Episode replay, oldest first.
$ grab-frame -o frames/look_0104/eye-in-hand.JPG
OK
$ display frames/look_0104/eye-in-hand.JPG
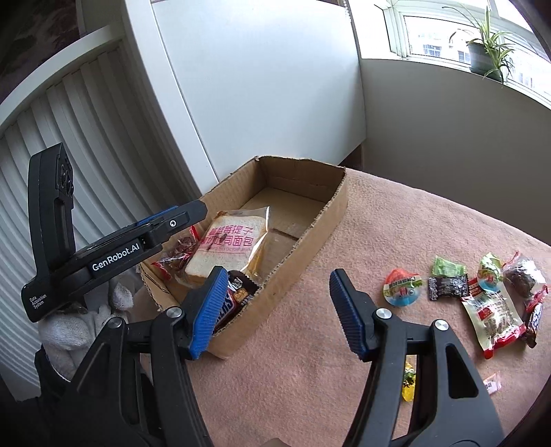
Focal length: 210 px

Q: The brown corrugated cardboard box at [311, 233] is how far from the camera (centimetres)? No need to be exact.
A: 20 centimeters
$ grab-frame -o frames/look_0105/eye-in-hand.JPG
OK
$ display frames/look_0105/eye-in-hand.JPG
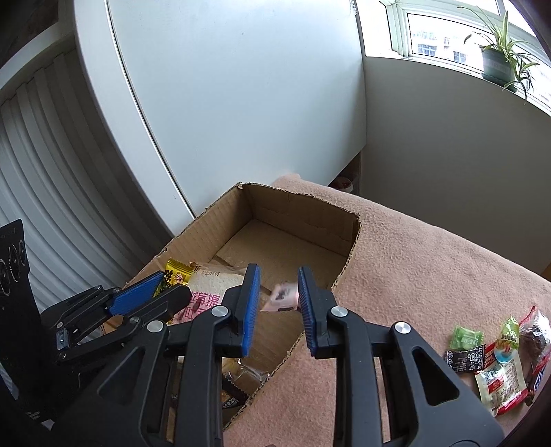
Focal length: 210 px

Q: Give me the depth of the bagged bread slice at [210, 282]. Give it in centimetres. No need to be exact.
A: 19 centimeters
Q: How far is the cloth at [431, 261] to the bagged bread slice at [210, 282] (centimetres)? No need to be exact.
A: 24 centimeters
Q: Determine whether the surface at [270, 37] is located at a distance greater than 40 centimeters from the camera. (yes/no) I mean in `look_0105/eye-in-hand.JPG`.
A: no
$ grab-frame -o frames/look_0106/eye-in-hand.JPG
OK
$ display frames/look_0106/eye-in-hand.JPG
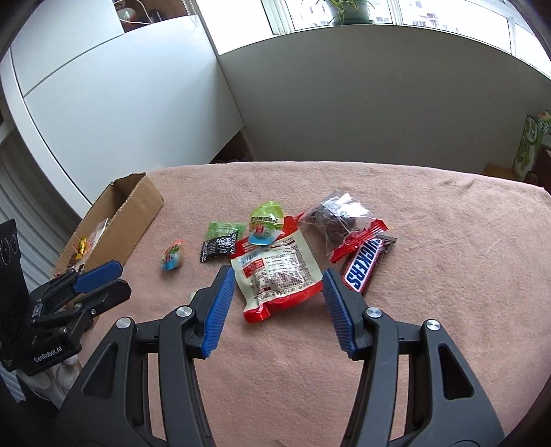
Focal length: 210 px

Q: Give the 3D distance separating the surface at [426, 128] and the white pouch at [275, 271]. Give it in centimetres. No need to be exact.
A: 68 centimeters
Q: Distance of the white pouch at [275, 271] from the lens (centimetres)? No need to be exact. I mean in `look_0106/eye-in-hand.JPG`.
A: 18 centimeters
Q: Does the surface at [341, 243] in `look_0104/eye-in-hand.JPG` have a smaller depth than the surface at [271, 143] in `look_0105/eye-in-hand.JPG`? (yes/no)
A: yes
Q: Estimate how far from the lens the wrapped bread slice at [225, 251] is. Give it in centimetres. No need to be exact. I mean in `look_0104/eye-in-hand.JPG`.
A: 23 centimeters
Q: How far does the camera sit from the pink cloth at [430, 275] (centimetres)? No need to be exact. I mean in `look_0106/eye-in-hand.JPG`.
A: 14 centimeters
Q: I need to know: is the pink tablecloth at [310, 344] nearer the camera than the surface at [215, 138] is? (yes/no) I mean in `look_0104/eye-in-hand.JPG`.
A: yes
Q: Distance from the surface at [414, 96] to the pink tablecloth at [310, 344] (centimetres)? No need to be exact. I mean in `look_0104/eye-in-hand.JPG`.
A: 74 centimeters
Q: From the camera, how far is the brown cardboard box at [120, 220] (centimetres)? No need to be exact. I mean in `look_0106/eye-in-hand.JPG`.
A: 25 centimeters
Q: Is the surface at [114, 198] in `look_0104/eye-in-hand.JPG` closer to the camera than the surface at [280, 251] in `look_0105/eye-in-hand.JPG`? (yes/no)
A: no
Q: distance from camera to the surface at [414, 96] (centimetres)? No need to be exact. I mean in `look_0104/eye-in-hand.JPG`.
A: 50 centimeters
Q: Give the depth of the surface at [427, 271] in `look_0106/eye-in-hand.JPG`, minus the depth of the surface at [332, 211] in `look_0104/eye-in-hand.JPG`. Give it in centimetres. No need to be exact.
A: -9 centimeters
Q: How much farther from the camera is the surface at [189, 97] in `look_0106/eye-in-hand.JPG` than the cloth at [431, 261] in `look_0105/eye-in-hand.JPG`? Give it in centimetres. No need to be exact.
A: 35 centimeters
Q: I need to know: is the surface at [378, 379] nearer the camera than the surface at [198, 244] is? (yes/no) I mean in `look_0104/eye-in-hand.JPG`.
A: yes
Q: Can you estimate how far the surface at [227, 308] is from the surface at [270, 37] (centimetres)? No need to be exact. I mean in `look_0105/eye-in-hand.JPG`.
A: 37 centimeters
